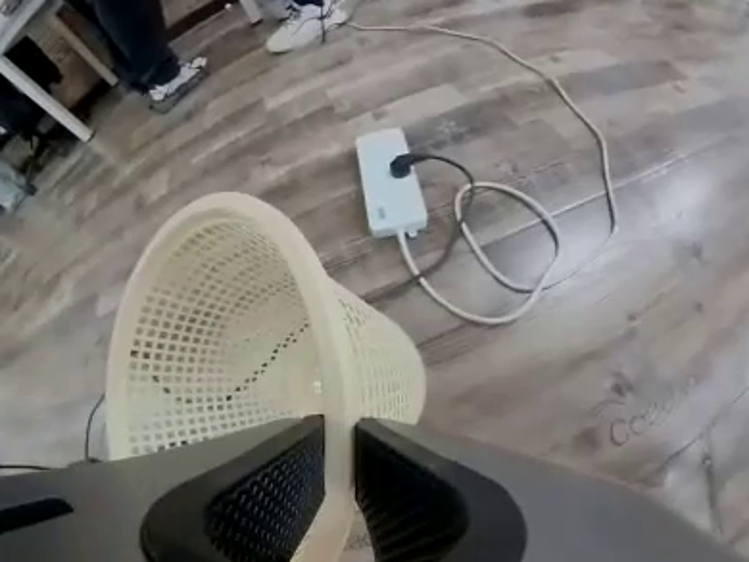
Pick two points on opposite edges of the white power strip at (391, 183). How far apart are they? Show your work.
Real size ≈ 8.9 cm
Opposite edges: (364, 189), (416, 178)
Size in the image = sqrt((416 - 364)^2 + (189 - 178)^2) = 53 px
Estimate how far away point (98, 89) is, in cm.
142.0
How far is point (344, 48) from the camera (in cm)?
73.8
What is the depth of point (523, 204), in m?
0.408
